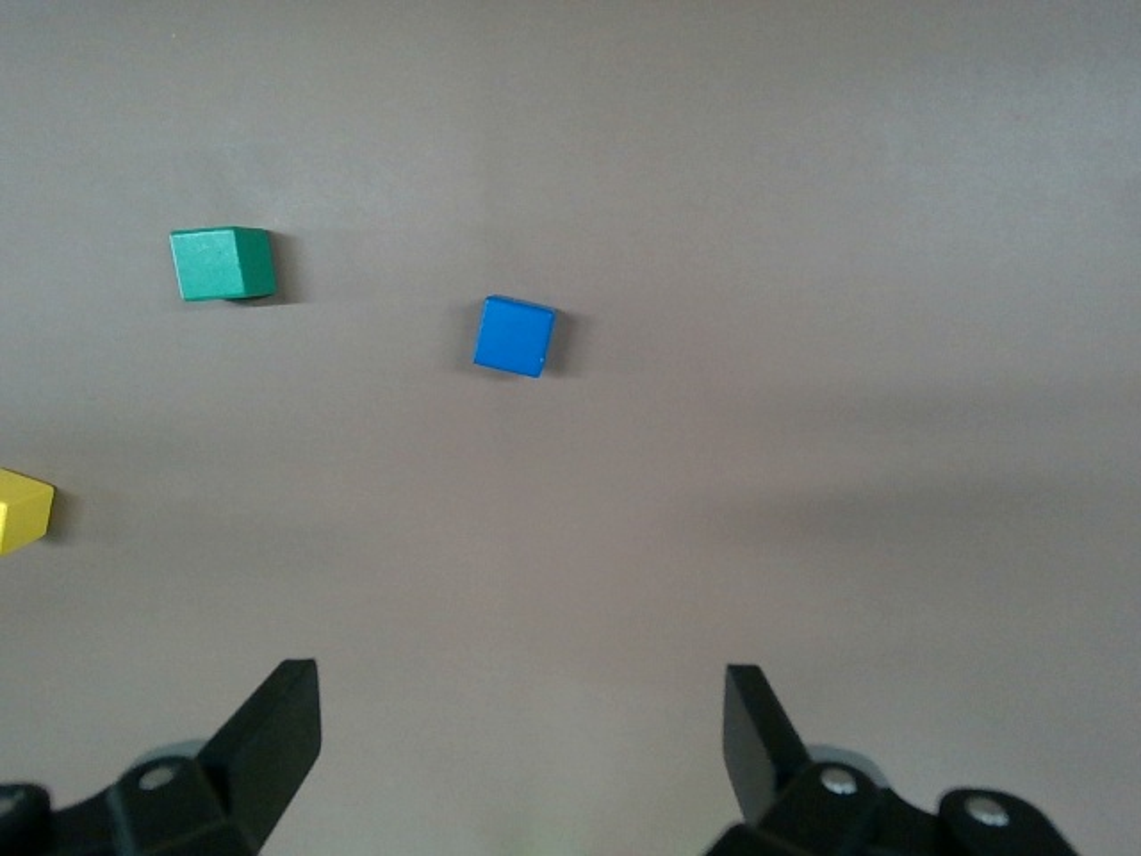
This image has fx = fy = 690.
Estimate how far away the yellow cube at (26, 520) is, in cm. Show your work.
Physical size ≈ 5.7 cm
Endpoints: (26, 477), (26, 544)
Size in pixels = 544 − 477 = 67 px
Distance = focal length × physical size / size in pixels = 690 × 5.7 / 67 = 58.7 cm
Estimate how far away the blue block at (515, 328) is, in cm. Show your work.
Physical size ≈ 5.0 cm
Endpoints: (507, 369), (522, 301)
Size in pixels = √((522 − 507)² + (369 − 301)²) = 70 px
Distance = focal length × physical size / size in pixels = 690 × 5.0 / 70 = 49.3 cm
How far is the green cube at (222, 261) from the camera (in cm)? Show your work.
Physical size ≈ 5.0 cm
Endpoints: (220, 227), (226, 298)
Size in pixels = √((226 − 220)² + (298 − 227)²) = 71 px
Distance = focal length × physical size / size in pixels = 690 × 5.0 / 71 = 48.6 cm
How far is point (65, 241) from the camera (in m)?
0.54
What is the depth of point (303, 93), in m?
0.51
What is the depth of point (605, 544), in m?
0.58
